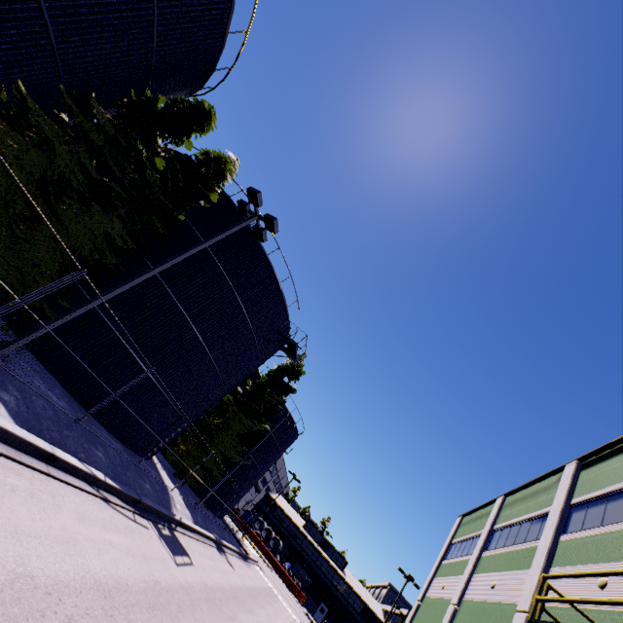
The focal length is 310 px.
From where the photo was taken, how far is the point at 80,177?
9711 millimetres

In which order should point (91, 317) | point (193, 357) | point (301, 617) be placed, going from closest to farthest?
point (91, 317), point (193, 357), point (301, 617)

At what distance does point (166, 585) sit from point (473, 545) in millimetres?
22367

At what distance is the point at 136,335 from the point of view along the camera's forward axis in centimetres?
1545

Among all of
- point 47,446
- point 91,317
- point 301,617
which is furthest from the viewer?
point 301,617

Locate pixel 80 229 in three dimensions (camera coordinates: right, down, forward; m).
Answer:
(-8.79, -3.13, 11.84)

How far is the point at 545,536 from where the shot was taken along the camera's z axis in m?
14.0

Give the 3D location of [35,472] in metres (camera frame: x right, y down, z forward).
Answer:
(-5.88, 3.43, 6.63)

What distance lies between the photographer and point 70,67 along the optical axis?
31.7 ft

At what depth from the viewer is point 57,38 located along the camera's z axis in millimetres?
8750

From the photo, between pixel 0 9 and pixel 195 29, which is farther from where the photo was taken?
pixel 195 29

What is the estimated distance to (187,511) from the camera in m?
20.0

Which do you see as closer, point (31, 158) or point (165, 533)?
point (31, 158)

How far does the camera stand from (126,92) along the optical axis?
12164 mm

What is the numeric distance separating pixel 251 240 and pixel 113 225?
24.6ft

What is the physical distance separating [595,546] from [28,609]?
16.3m

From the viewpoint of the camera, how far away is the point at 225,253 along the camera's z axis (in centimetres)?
1812

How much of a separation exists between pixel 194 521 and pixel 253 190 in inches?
808

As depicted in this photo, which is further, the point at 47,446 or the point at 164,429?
the point at 164,429

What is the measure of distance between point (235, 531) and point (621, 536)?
124 ft

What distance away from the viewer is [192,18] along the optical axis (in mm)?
10719

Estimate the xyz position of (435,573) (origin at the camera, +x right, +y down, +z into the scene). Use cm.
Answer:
(994, 2102, 2495)

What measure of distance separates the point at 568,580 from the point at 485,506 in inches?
562
